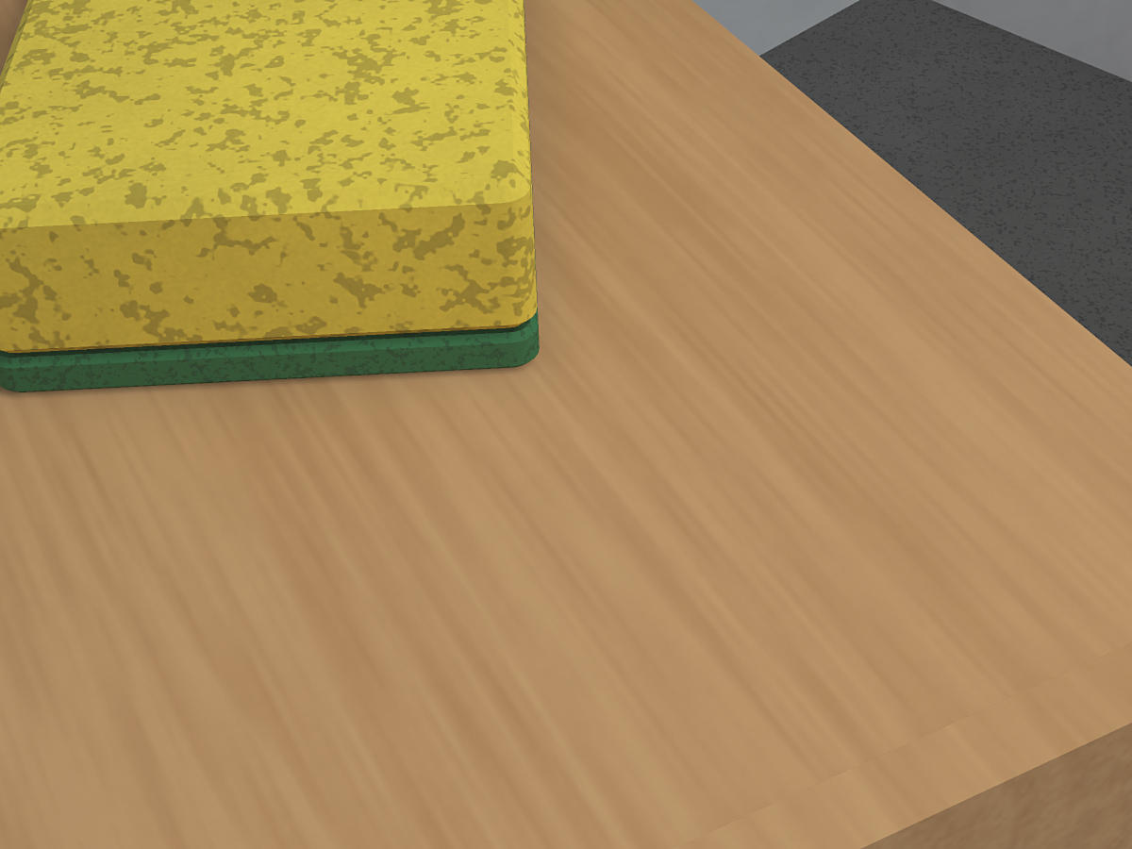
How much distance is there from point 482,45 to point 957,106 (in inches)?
32.29

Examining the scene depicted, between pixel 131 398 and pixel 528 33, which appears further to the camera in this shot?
pixel 528 33

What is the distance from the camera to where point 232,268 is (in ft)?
0.80

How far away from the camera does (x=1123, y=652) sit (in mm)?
213

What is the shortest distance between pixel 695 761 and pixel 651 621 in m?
0.02

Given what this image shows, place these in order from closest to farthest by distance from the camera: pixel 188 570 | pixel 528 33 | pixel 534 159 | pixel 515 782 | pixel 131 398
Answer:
pixel 515 782 → pixel 188 570 → pixel 131 398 → pixel 534 159 → pixel 528 33

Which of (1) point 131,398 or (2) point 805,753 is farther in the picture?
(1) point 131,398

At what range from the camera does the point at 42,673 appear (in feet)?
0.71

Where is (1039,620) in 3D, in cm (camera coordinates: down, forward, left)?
(2.2, 21.8, -5.4)

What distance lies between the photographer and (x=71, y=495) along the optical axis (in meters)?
0.24

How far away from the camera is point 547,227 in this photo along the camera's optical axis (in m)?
0.28

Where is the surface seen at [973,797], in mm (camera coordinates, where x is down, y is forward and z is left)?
(39, 199, -43)

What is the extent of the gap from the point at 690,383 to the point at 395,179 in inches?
1.88

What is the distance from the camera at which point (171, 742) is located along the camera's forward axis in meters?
0.21

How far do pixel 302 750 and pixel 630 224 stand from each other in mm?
106

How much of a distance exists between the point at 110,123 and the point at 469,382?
0.192 ft

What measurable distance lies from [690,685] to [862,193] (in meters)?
0.10

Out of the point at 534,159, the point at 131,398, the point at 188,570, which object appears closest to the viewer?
the point at 188,570

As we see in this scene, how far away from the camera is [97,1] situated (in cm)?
27.8

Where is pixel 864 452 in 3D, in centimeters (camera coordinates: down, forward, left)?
(0.4, 24.1, -3.8)

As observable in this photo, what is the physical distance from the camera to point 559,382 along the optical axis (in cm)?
25.4

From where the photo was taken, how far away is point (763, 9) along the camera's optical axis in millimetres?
2669

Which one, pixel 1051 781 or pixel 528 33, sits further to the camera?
pixel 528 33
